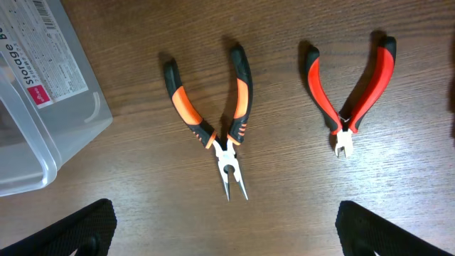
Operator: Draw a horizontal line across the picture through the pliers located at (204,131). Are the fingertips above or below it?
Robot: In the picture, the fingertips are below the pliers located at (204,131).
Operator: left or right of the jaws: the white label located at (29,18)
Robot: left
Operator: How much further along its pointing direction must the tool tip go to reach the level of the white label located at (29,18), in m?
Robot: About 0.12 m along the axis.
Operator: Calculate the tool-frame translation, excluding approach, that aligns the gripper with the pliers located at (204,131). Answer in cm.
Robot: It's 2 cm left and 3 cm down.
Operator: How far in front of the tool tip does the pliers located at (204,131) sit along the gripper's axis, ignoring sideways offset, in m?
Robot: Estimated 0.13 m.
